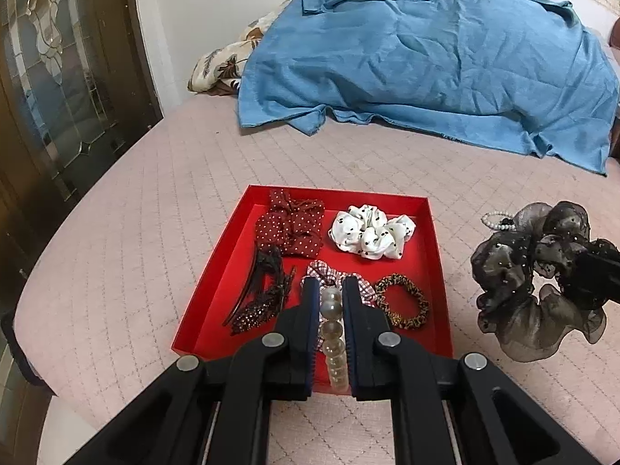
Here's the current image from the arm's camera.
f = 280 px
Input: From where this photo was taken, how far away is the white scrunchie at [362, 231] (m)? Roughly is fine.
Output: 0.30m
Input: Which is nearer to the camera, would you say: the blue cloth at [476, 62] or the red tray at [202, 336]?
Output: the red tray
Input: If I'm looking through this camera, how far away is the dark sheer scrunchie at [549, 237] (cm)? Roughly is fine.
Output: 12cm
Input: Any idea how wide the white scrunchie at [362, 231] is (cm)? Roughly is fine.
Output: 8cm
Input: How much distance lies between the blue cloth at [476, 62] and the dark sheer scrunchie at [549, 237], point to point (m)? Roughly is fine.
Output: 0.51m
